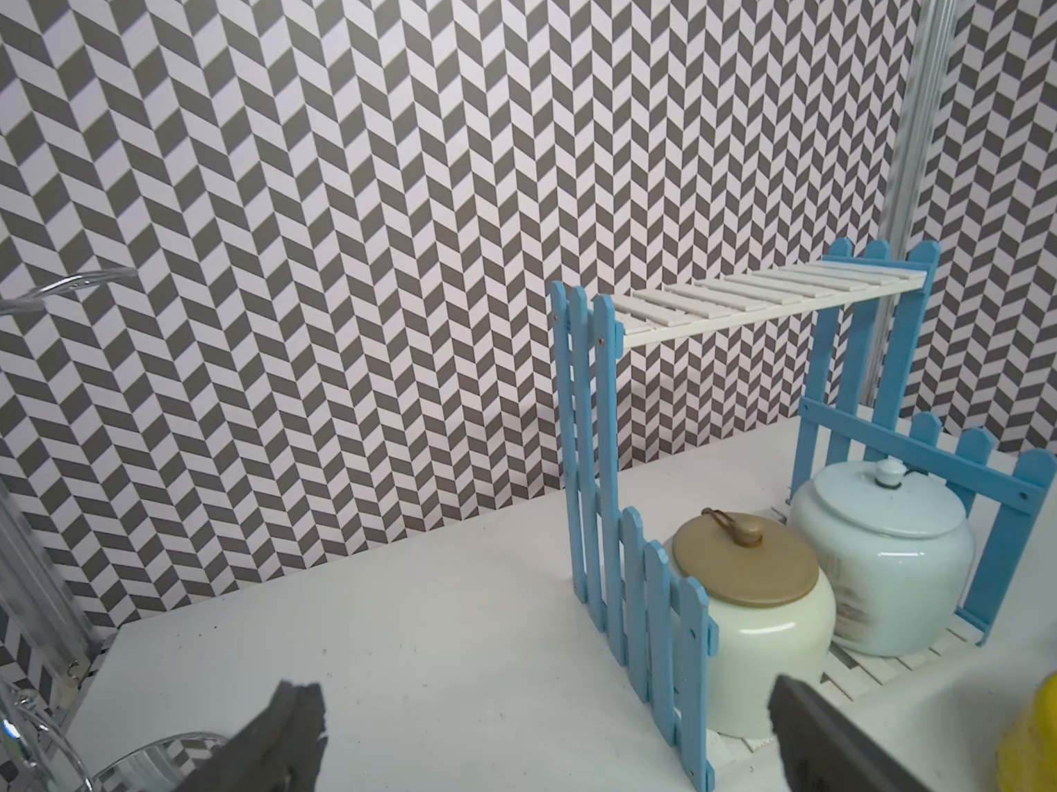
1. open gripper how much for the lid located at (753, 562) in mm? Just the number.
67
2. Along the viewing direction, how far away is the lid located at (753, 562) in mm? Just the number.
333
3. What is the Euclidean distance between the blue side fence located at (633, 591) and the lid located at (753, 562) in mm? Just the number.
87
